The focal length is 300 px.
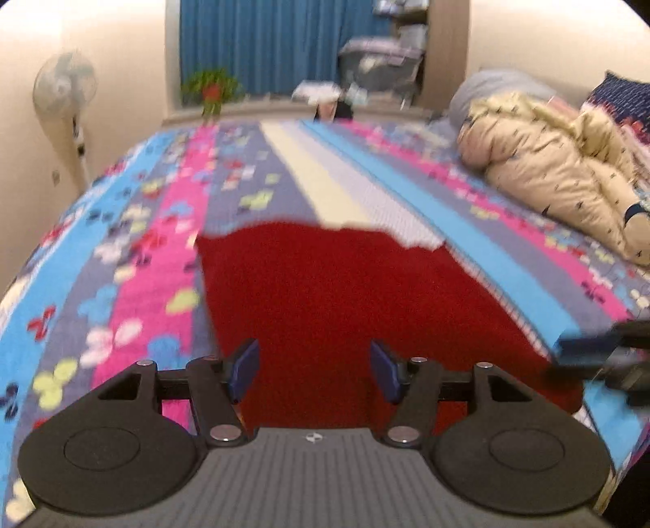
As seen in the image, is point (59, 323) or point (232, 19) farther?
point (232, 19)

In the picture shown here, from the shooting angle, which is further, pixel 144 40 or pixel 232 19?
pixel 232 19

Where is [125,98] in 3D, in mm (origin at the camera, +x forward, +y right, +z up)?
(1416, -1223, 1116)

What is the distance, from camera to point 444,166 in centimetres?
95.1

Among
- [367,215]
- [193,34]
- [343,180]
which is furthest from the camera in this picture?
[193,34]

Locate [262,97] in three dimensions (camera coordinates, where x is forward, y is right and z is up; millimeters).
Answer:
(2227, -453, 1476)

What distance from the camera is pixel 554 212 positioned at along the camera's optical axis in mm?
650

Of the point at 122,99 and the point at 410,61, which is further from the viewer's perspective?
the point at 410,61

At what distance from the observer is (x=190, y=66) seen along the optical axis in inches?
75.46

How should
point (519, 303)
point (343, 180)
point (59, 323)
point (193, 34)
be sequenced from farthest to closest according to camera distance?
point (193, 34), point (343, 180), point (519, 303), point (59, 323)

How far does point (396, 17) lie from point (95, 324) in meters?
3.07

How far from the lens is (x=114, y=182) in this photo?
2.315 feet

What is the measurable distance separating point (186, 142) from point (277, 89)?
1559mm

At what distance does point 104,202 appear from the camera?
23.44 inches

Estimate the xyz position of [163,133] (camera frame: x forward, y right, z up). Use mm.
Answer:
(1240, -753, 679)

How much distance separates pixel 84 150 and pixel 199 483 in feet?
6.97

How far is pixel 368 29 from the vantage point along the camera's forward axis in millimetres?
2082

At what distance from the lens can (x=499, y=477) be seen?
40mm

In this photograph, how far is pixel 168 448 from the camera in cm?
5.0

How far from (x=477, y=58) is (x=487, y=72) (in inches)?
53.74

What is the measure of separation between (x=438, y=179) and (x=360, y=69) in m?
1.63

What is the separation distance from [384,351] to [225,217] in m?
0.48

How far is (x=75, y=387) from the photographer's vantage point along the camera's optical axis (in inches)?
8.78
